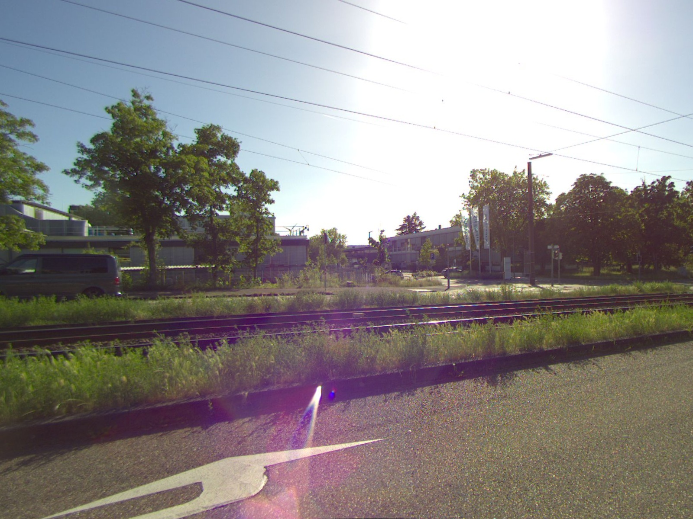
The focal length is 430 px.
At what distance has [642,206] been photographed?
155 feet

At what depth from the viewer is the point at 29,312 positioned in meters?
10.3

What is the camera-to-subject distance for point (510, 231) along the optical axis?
61641 millimetres

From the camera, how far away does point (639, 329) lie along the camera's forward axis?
25.5ft

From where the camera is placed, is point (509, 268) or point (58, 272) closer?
point (58, 272)

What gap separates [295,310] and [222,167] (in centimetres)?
2015

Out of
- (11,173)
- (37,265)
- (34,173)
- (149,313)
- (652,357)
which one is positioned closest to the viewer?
(652,357)

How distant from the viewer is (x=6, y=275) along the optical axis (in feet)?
52.7

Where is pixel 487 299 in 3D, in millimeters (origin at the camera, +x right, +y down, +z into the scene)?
(5140, 1415, 15159)

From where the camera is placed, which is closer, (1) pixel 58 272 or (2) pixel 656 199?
(1) pixel 58 272

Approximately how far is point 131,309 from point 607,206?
5350 centimetres

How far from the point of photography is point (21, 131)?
84.1 ft

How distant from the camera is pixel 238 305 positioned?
12506 mm

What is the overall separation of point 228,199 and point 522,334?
26225 mm

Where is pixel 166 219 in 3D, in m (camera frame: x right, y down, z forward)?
(-9.64, -2.07, 23.83)

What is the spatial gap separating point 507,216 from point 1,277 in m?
68.3

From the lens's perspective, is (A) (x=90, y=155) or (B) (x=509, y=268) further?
(B) (x=509, y=268)

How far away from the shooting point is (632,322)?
7.93 meters

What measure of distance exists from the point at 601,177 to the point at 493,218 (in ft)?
62.0

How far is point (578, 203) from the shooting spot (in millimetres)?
51227

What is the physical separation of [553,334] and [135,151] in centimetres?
2133

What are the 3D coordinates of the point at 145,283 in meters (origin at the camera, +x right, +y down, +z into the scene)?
(-10.70, 1.23, 23.66)

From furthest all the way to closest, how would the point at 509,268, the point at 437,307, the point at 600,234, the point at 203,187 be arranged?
the point at 509,268, the point at 600,234, the point at 203,187, the point at 437,307
